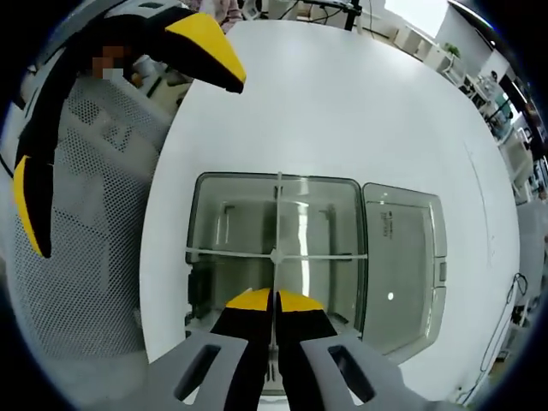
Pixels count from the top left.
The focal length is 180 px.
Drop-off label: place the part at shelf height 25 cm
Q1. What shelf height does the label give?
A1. 25 cm

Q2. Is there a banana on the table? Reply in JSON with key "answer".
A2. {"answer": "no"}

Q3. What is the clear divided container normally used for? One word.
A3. Storage

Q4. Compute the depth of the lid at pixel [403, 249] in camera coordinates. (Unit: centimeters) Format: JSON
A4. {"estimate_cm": 12.6}

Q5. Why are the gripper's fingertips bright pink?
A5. They're yellow, not pink.

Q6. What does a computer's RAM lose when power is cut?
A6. Its stored data

